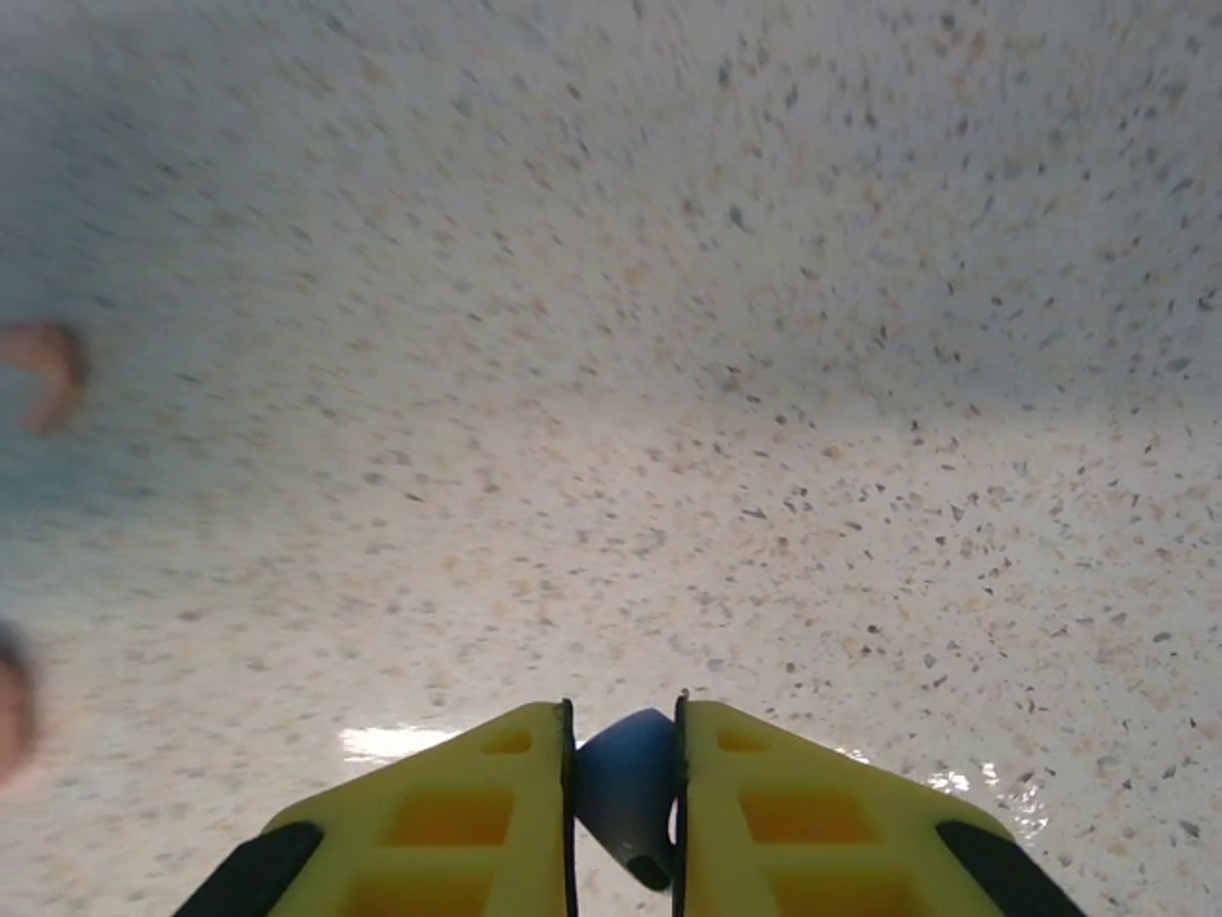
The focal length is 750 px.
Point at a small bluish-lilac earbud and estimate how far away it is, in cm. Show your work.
Position in the image: (625, 788)
Edge pixels: (624, 866), (633, 713)
Apparent size = √((633 − 624)² + (866 − 713)²) = 153 px
Actual size ≈ 1.8 cm
Distance from the camera = focal length × actual size / apparent size = 750 × 1.8 / 153 = 8.8 cm
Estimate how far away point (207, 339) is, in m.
0.200
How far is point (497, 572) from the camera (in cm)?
19.0
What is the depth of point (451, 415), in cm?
18.8
